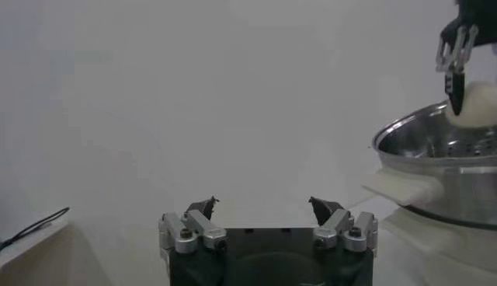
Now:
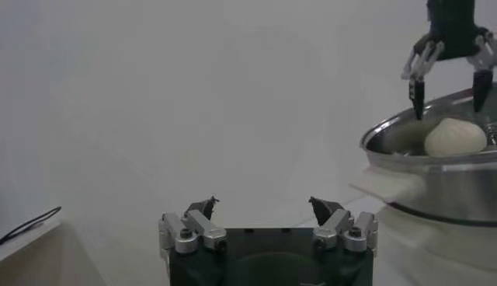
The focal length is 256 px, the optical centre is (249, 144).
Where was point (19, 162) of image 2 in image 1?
[28, 162]
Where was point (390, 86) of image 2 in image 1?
[399, 86]
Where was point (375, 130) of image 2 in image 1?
[387, 131]
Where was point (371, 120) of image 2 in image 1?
[380, 120]
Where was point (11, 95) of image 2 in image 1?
[20, 96]
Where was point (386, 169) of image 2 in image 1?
[399, 171]
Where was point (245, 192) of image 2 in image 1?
[251, 193]
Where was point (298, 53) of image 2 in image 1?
[306, 52]
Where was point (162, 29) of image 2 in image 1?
[169, 30]
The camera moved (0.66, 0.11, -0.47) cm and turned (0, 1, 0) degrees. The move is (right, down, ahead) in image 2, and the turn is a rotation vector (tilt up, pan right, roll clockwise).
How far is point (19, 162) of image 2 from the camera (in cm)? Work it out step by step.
Match in image 1: (28, 162)
Lens distortion: small
Without the rotation = (28, 162) rotated by (0, -1, 0) degrees = (20, 162)
Disparity in x = 20 - 19 = 1 px, too small to triangulate
Depth ≈ 58.4 cm
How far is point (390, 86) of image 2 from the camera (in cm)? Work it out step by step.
Match in image 1: (399, 86)
Lens distortion: small
Without the rotation = (399, 86) rotated by (0, -1, 0) degrees = (393, 87)
Disparity in x = 393 - 390 = 3 px, too small to triangulate
Depth ≈ 64.4 cm
